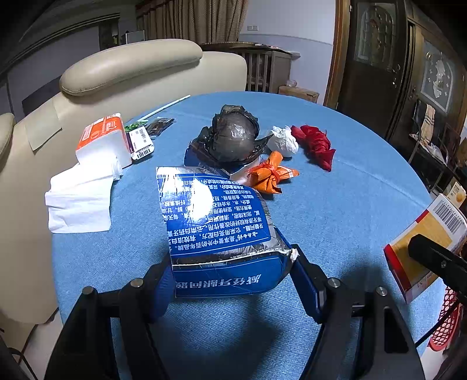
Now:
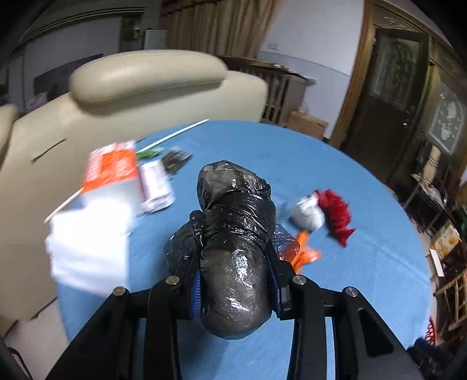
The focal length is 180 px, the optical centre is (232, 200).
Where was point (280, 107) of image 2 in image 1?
[268, 84]
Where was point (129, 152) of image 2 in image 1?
[116, 118]
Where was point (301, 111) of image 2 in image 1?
[290, 85]
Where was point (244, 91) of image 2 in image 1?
[222, 66]
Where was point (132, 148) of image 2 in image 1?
[119, 117]
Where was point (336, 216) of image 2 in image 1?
[313, 141]
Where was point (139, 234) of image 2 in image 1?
[125, 178]
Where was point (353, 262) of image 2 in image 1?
[341, 184]
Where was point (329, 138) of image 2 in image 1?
hidden
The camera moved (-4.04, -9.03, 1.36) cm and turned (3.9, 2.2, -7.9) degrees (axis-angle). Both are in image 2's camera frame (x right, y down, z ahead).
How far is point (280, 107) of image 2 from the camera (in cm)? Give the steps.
Same point in image 1: (268, 84)
Lens distortion: too large to triangulate
Estimated depth: about 178.4 cm
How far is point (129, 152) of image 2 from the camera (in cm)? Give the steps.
Same point in image 1: (116, 118)
Lens distortion: too large to triangulate
Estimated depth: about 24.9 cm
